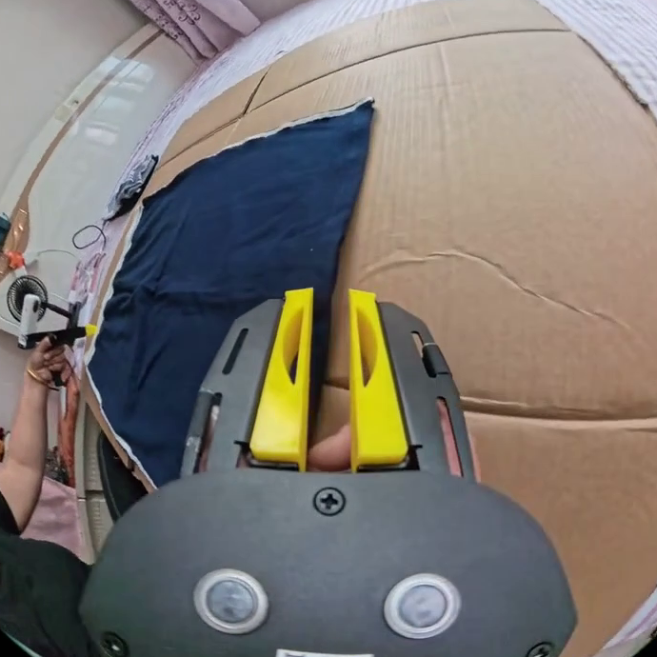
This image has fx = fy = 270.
Question: What's the as-the-crow-flies distance from pixel [188, 403] to pixel [293, 150]?
A: 182.1 centimetres
B: 42.5 centimetres
C: 87.9 centimetres
Answer: B

Question: What's the as-the-crow-flies distance from pixel [181, 352] to pixel [131, 231]?
A: 64.3 centimetres
B: 25.2 centimetres
C: 102.7 centimetres
D: 40.3 centimetres
Answer: A

Question: What's the as-the-crow-flies distance from pixel [100, 342] to pixel [339, 239]?
A: 46.8 centimetres
B: 79.4 centimetres
Answer: B

